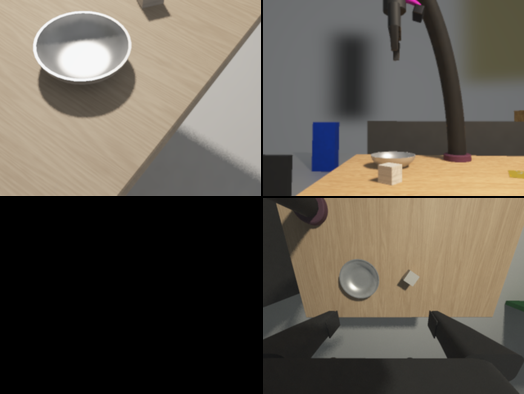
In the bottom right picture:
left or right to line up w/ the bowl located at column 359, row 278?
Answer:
Hmm, left.
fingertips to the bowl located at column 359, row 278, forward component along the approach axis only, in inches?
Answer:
About 11 inches along the axis.
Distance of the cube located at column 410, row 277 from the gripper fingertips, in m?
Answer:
Something like 0.27 meters.
